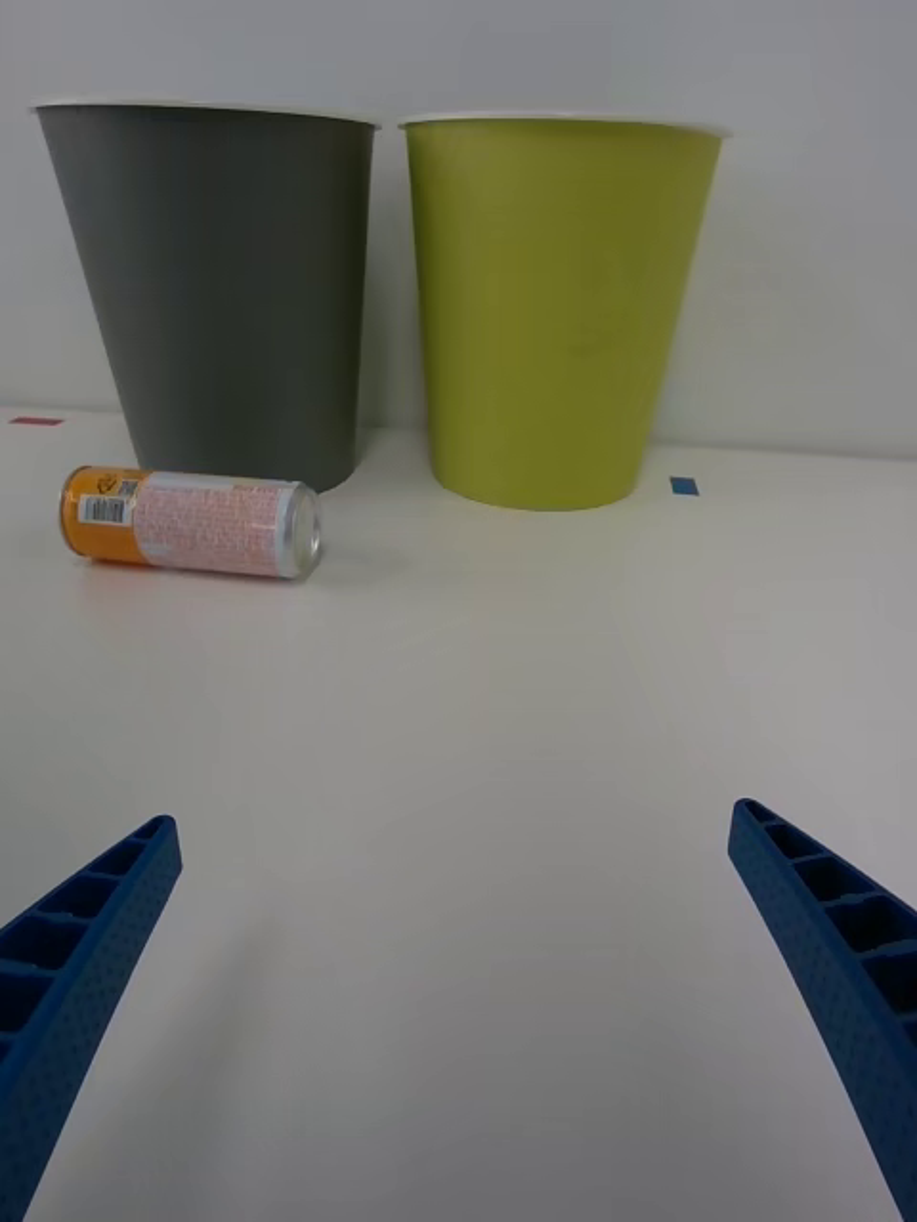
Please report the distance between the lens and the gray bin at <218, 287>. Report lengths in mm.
Somewhere near 429mm.
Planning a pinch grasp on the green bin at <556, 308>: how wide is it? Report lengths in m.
Probably around 0.169m.
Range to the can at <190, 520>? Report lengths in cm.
The can at <190, 520> sits about 39.3cm away.
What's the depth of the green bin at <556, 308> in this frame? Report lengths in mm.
Somewhere near 443mm.
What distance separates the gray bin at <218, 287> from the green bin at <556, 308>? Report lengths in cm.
It comes to 19.7cm.
